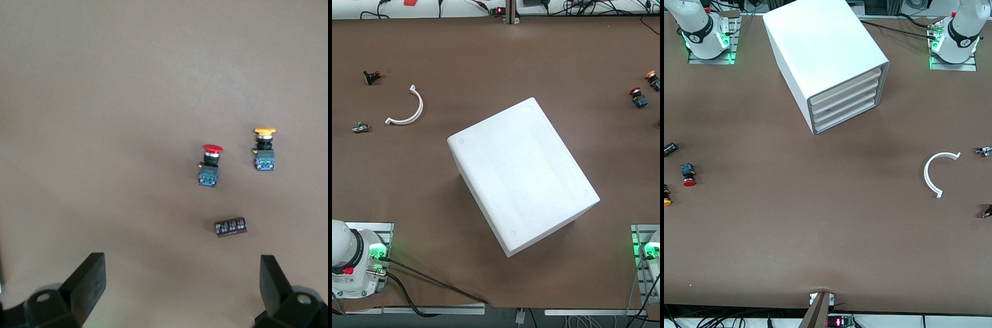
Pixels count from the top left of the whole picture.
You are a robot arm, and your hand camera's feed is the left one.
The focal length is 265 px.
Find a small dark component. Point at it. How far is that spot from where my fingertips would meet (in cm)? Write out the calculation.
Where the fingertips would meet: pixel (185, 261), depth: about 16.4 cm
Small dark component: pixel (229, 227), depth: about 53.3 cm
Ahead = object depth - fingertip depth = 53.3 - 16.4 = 36.9 cm
Right of the fingertips: about 6.6 cm
Down from the fingertips: about 6.7 cm
Total distance = sqrt(ahead^2 + right^2 + down^2) = sqrt(36.9^2 + 6.6^2 + 6.7^2) = 38.1 cm
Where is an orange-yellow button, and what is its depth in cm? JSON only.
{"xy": [264, 151], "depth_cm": 49.8}
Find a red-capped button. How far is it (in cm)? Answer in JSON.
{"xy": [210, 167], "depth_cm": 50.8}
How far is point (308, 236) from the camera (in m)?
0.551
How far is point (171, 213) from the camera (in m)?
0.558
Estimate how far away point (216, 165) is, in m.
0.524
